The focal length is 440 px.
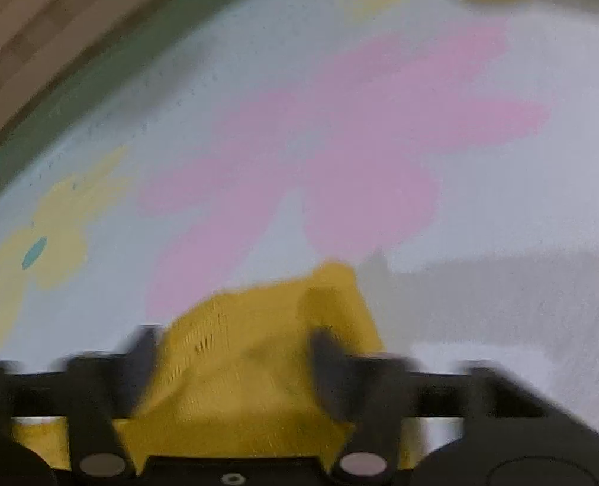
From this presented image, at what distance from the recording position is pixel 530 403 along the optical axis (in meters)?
0.078

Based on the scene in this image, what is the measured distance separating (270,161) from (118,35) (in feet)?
2.288

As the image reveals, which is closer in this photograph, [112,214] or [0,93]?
[112,214]

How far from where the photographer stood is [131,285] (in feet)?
0.993

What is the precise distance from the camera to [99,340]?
28.4 centimetres

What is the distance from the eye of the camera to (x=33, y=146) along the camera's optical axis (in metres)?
0.706

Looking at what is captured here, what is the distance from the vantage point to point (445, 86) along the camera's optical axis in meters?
0.260

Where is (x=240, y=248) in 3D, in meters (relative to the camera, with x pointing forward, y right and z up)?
(0.269, -0.036, -0.003)

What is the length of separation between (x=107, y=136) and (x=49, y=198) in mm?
112

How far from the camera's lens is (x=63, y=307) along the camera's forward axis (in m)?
0.336

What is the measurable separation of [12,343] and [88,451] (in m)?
0.381

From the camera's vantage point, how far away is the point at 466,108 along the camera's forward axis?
0.239 m

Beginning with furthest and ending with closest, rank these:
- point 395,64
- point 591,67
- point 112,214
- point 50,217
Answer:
point 50,217 → point 112,214 → point 395,64 → point 591,67

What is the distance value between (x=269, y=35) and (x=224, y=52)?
0.220 feet

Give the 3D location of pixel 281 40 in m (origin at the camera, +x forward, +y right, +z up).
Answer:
(0.425, -0.014, 0.210)

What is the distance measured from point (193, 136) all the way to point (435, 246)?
10.53 inches

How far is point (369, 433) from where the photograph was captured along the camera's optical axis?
0.223ft

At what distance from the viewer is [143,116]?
0.492 m

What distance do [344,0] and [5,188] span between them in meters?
0.648

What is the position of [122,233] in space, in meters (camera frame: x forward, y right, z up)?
(0.355, -0.150, 0.008)

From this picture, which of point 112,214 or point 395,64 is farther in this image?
point 112,214

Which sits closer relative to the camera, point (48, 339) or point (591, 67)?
point (591, 67)

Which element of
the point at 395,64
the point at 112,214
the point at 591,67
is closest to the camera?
the point at 591,67
